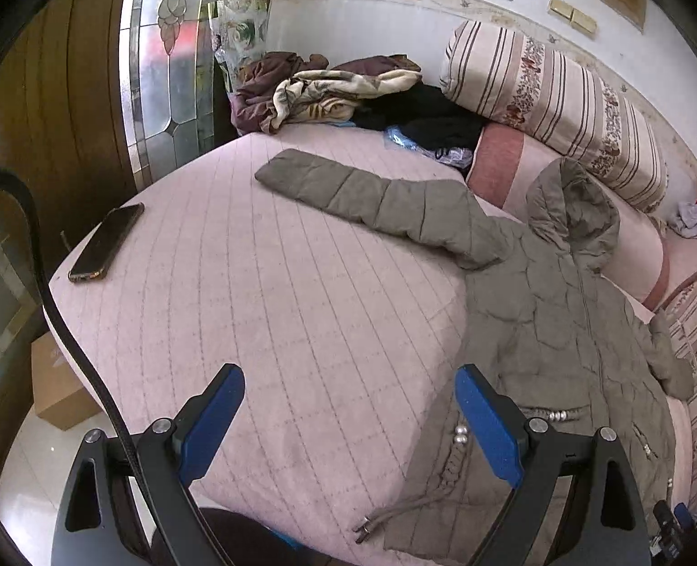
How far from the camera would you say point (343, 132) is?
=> 61.6 centimeters
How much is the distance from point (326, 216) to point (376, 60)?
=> 63.5 centimeters
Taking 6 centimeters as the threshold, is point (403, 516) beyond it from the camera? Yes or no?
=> yes
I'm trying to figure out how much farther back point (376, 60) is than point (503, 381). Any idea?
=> 41.1 centimeters
